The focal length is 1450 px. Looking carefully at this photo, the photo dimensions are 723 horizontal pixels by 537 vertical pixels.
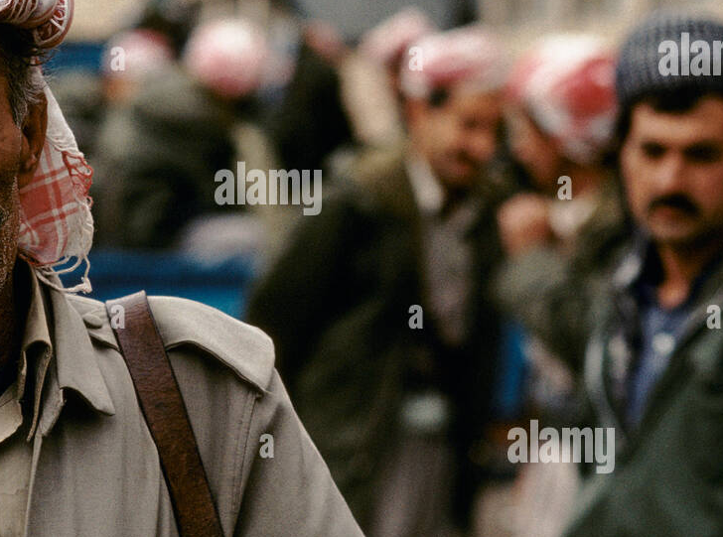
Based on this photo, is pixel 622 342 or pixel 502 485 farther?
pixel 502 485

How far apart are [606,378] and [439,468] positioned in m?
1.34

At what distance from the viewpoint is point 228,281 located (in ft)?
18.1

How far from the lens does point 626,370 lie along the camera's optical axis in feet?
10.3

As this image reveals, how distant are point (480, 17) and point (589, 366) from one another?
749 cm

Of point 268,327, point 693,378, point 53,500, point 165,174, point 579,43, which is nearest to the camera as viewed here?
point 53,500

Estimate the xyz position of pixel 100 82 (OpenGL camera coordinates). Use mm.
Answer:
(-1470, 1048, -8088)

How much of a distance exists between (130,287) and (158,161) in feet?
1.90

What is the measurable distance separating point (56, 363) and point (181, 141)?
421 cm

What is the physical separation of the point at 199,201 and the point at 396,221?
183 cm

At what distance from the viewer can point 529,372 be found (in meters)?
6.33

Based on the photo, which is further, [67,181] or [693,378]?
[693,378]

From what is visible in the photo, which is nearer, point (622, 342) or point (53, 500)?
point (53, 500)

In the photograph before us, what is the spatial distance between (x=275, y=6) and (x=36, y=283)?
11.6 metres

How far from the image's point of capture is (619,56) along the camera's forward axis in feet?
10.4

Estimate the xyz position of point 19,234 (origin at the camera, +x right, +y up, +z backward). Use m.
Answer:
(-0.39, 0.04, -1.63)

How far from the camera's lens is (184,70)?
6227mm

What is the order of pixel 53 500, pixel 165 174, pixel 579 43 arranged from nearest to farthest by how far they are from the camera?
pixel 53 500 → pixel 579 43 → pixel 165 174

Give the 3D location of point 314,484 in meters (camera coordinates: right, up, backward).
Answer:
(-0.05, -0.25, -1.67)

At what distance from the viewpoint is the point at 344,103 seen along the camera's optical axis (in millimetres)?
5787

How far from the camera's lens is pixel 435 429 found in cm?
438

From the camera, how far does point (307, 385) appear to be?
4.08 m

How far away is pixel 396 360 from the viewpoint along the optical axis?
13.7 ft
